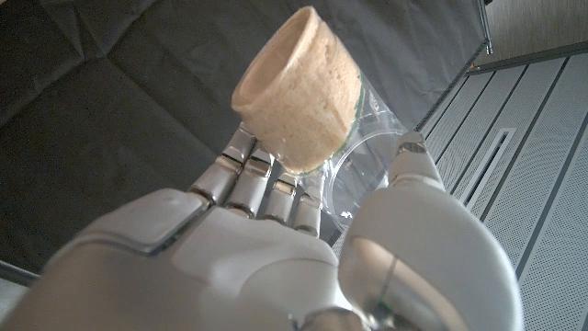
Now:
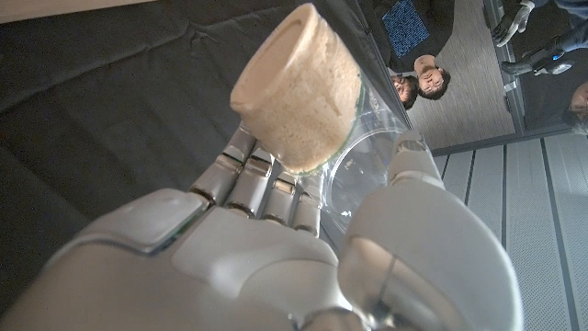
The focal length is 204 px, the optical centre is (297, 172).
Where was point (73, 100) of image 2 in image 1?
[160, 27]
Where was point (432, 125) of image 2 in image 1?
[515, 24]
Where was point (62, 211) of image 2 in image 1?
[174, 126]
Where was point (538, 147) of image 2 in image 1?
out of view
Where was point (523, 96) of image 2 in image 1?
out of view
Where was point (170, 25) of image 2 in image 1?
out of view
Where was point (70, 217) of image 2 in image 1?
[179, 131]
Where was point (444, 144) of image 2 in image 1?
[525, 51]
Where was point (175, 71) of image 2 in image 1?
out of view
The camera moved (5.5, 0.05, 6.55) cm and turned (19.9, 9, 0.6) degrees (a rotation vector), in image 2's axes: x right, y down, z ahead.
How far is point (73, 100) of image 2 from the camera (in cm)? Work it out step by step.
In image 1: (160, 27)
Lens distortion: small, but non-square pixels can throw off triangulation
Estimated depth ≈ 36.7 cm
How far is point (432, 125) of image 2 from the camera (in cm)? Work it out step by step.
In image 1: (515, 24)
Lens distortion: small, but non-square pixels can throw off triangulation
Estimated depth ≈ 205.8 cm
